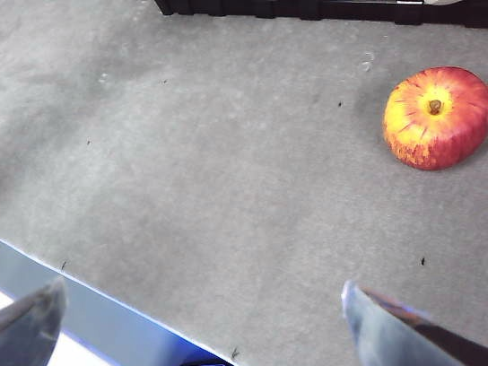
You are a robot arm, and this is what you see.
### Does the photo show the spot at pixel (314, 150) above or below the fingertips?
above

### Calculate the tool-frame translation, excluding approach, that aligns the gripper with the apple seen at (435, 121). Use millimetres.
right: 158, up: 30

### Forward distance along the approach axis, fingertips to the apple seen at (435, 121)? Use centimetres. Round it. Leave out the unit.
17

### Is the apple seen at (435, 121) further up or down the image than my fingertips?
up

